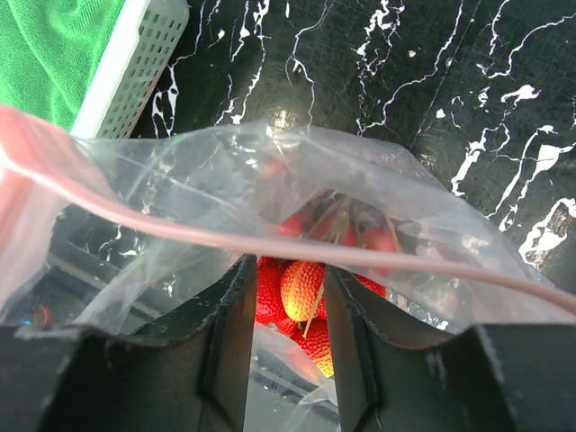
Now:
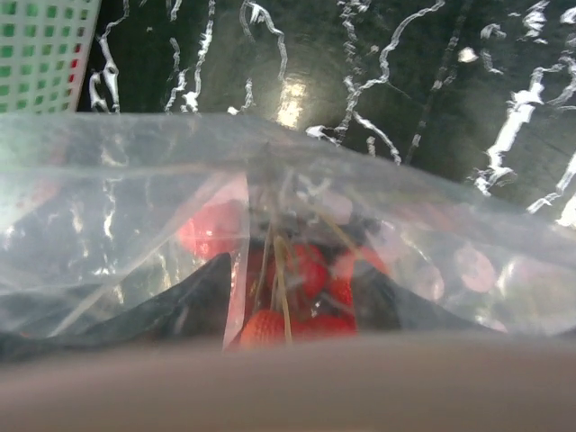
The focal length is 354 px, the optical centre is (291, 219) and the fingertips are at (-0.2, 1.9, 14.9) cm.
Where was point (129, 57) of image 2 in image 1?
[191, 83]
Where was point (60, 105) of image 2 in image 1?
[132, 113]
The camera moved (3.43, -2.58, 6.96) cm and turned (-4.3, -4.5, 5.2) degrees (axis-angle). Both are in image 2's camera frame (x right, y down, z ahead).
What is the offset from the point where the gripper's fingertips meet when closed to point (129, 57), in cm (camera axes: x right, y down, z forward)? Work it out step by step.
Same point in image 1: (191, 83)
Lens distortion: small
Corrected for the turn = (191, 83) rotated by (4.3, 4.5, -5.2) degrees = (205, 63)
Parallax in x = 205 - 129 = 76 px
Pixels from centre = 205 - 291 = -86 px
Depth = (focal length × move right - pixels from centre × move ahead) / parallax = (354 × 3.43 - (-86) × 6.96) / 76 = (1214.22 - (-598.56)) / 76 = 1812.78 / 76 = 23.9 cm
Right of the camera ≈ -11.1 cm
Down from the camera ≈ -11.1 cm
Offset = (right, down, depth) - fingertips = (-11.1, -11.1, 23.9) - (-0.2, 1.9, 14.9) = (-10.9, -13.0, 9.0) cm
Between the fingers? no
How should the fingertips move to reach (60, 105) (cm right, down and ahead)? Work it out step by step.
Same point in image 1: (132, 113)
Lens distortion: small
Corrected for the turn = (132, 113) rotated by (4.3, 4.5, -5.2) degrees = (151, 101)
Parallax in x = 151 - 60 = 91 px
Pixels from centre = 151 - 291 = -140 px
Depth = (focal length × move right - pixels from centre × move ahead) / parallax = (354 × 3.43 - (-140) × 6.96) / 91 = (1214.22 - (-974.4)) / 91 = 2188.62 / 91 = 24.1 cm
Right of the camera ≈ -16.0 cm
Down from the camera ≈ -7.9 cm
Offset = (right, down, depth) - fingertips = (-16.0, -7.9, 24.1) - (-0.2, 1.9, 14.9) = (-15.8, -9.8, 9.2) cm
Between the fingers? no
